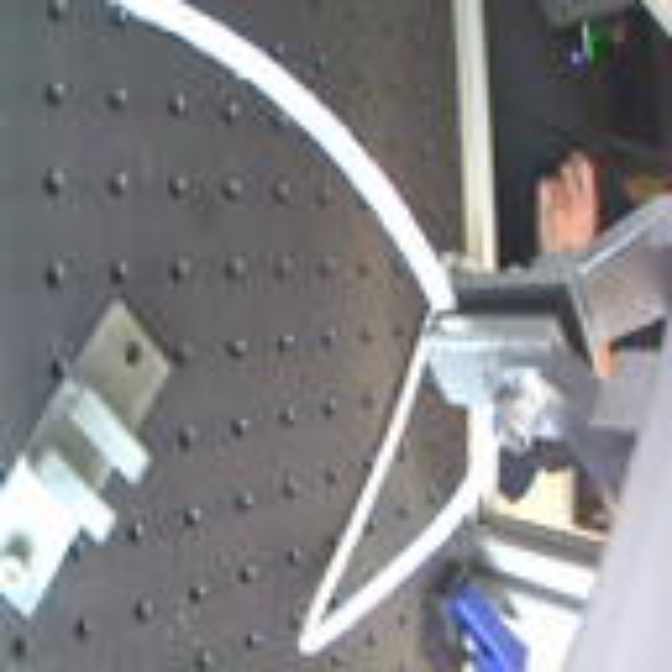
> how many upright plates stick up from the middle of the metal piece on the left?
Two plates
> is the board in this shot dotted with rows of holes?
Yes, it has rows of small dark holes across it.
> Is the point at x=60, y=569 farther from the camera than the point at x=564, y=580, or is it the other way around?
The point at x=564, y=580
> How far away does the point at x=322, y=469 sit from the point where this was shot? Say it as you would aloud.
Ten inches
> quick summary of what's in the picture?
A gripper is holding a white cable over a dark perforated board, with a metal bracket at left and a person's hand in the background.
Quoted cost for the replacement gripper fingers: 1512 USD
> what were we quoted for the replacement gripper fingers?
The quote was 1512 USD.
> Report the point-to-point distance between the point at x=60, y=569 and the perforated worktop at x=238, y=317. Say it as you would aloud.
Four inches
> Identify the one closer to the camera: the bracket at x=81, y=454 or the perforated worktop at x=238, y=317.
The bracket
